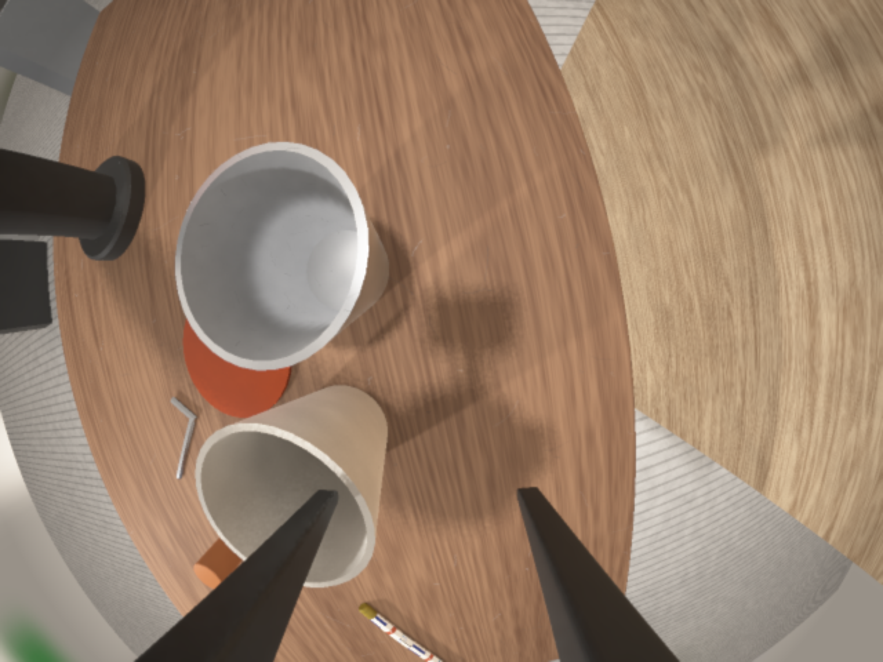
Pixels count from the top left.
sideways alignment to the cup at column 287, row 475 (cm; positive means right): -8.1
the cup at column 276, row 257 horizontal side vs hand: left
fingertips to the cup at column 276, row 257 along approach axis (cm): 5.9
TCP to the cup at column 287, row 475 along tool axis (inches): 2.1
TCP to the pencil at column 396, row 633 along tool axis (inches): 3.2
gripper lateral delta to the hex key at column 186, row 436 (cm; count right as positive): -18.9
